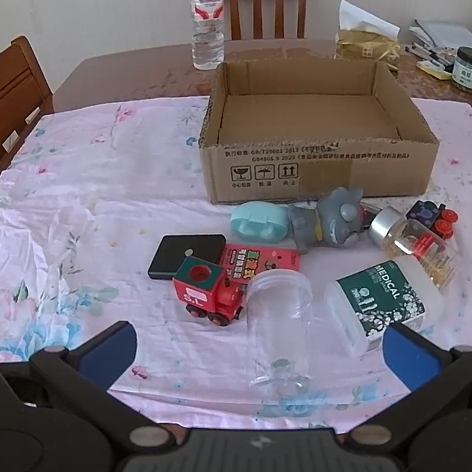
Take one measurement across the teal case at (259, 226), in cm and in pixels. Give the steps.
Physical size ~ 4.4 cm
Endpoints: (258, 243), (262, 201)
Size in the image = sqrt((262 - 258)**2 + (243 - 201)**2) = 42 px
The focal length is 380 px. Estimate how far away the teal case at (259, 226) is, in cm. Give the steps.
Distance = focal length * physical size / size in the image = 380 * 4.4 / 42 = 39.8 cm
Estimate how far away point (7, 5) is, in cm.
108.5
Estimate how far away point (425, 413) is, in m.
0.065
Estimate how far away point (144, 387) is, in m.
0.273
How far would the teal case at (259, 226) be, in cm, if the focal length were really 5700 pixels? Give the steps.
Distance = focal length * physical size / size in the image = 5700 * 4.4 / 42 = 597.1 cm
